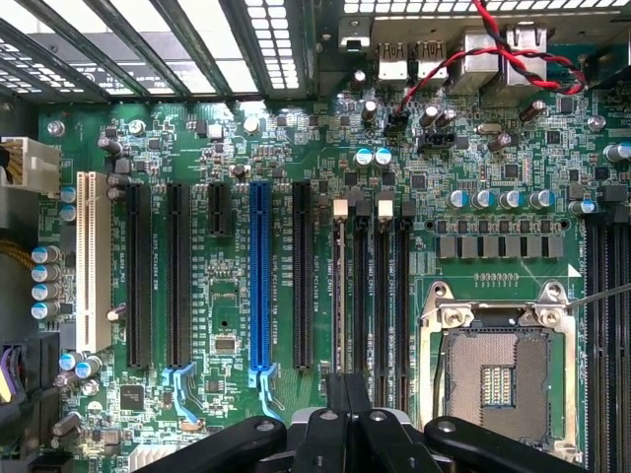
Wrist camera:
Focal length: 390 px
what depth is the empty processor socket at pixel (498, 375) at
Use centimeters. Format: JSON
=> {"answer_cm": 19}
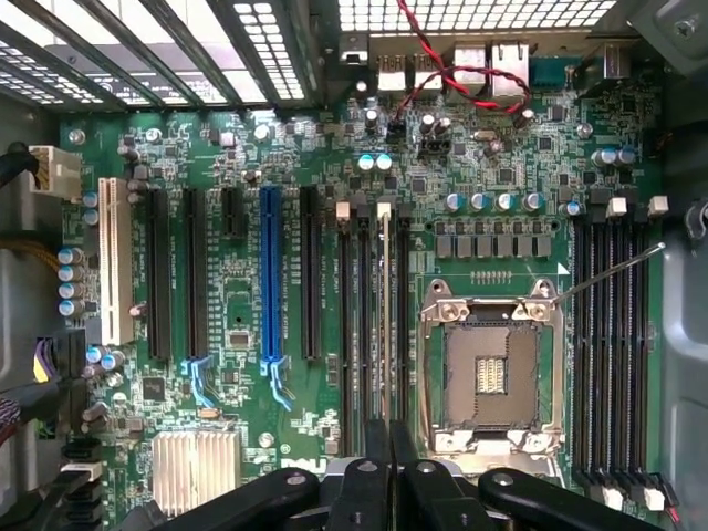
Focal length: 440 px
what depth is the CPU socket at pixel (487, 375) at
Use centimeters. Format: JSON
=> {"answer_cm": 23}
